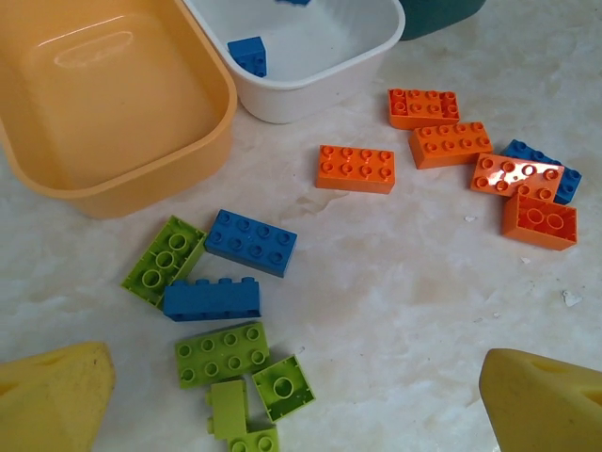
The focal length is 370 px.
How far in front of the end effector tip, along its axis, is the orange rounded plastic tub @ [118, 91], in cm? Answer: 30.1
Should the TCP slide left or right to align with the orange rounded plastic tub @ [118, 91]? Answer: left
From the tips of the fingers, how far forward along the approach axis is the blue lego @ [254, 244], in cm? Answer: 17.4
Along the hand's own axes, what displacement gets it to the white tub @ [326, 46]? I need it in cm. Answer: right: 3.0, up: 7.4 and forward: 35.6
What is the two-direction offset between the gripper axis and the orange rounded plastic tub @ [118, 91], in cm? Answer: left: 17.1 and up: 3.6
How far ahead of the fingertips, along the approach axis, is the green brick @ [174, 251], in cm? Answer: 17.1
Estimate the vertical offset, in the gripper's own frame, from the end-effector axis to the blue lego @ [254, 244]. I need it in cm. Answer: down: 5.9
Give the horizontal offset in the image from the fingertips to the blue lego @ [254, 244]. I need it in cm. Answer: left: 3.2
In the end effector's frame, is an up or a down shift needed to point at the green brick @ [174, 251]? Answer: down
